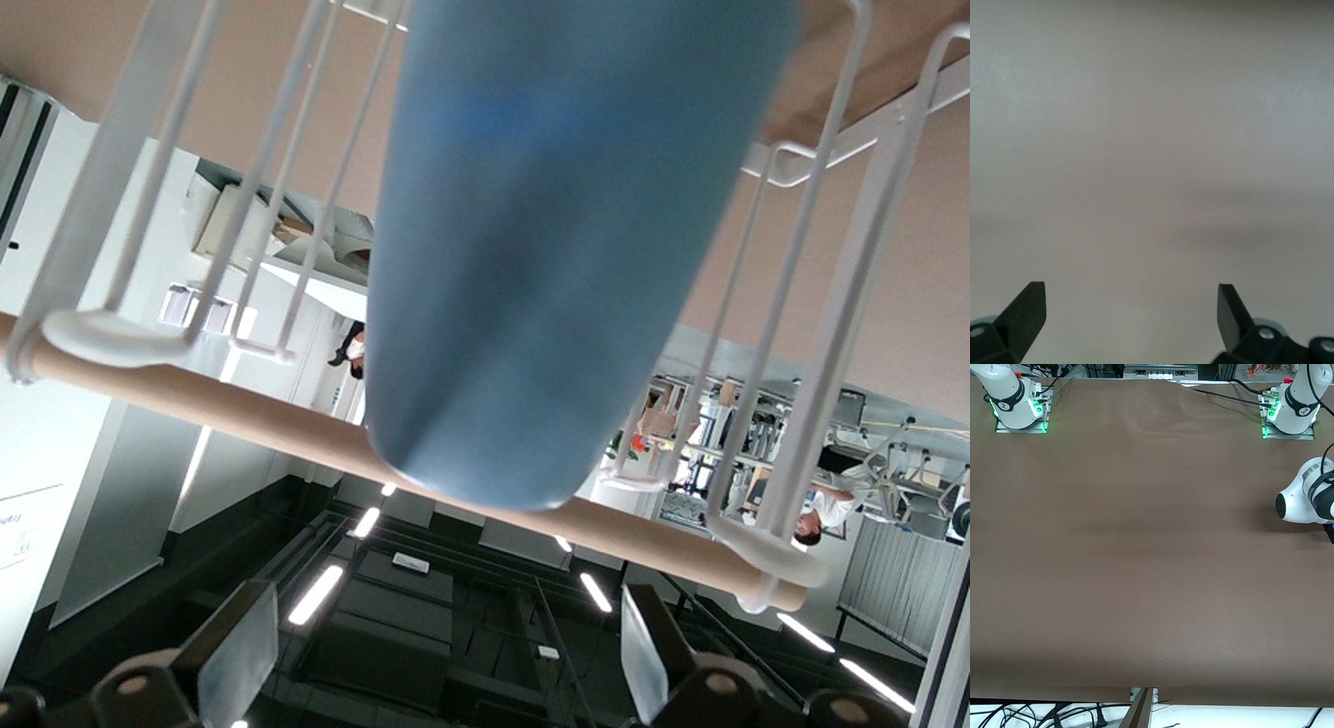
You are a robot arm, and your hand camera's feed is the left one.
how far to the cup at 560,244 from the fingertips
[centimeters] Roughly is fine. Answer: About 10 cm.
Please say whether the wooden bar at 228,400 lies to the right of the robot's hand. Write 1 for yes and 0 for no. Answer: 0
